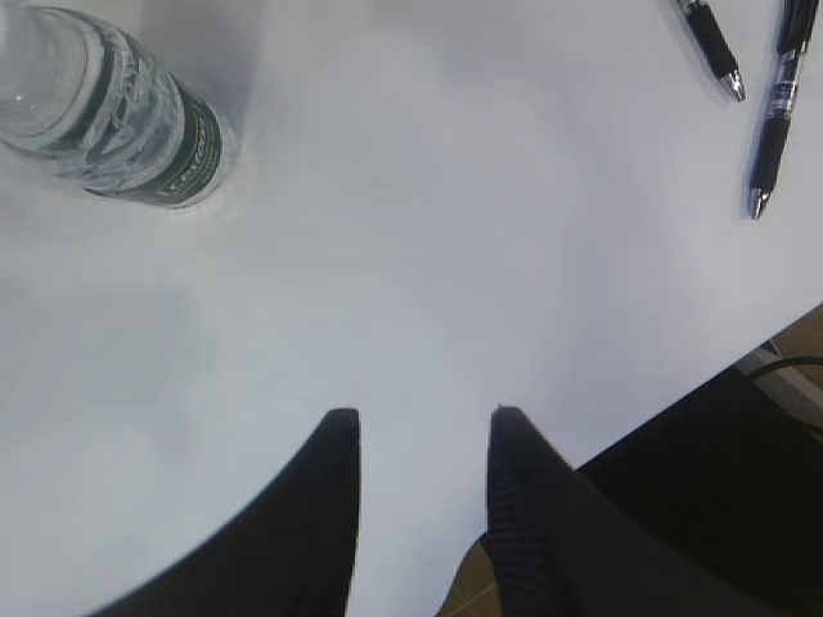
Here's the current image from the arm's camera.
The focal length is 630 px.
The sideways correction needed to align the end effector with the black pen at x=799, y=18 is 20 cm to the right.
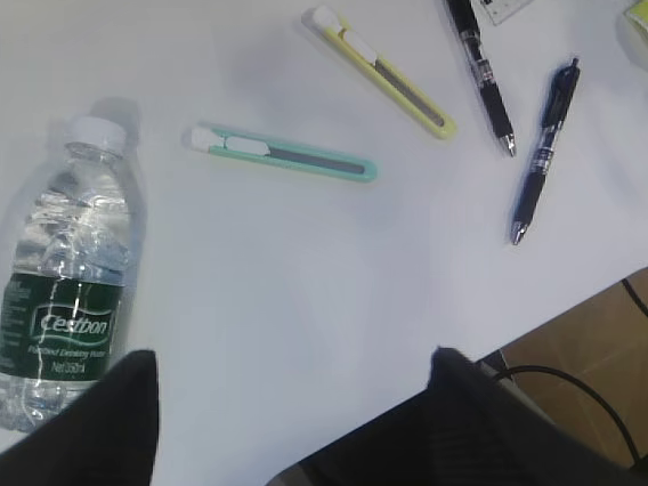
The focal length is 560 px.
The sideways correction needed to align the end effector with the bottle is 12 cm to the left.
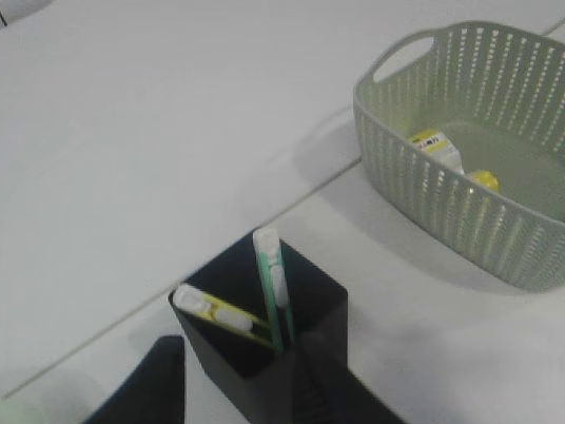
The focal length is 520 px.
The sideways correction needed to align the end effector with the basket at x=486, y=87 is 22 cm to the right.
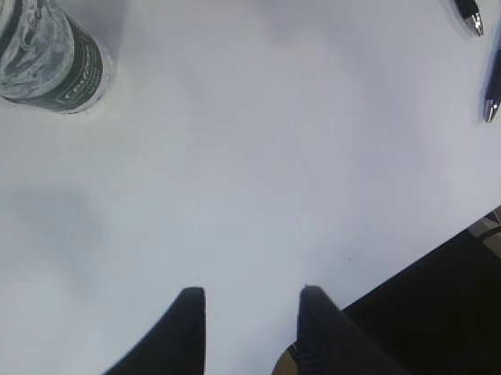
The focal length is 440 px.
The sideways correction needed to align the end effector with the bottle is 11 cm to the left.
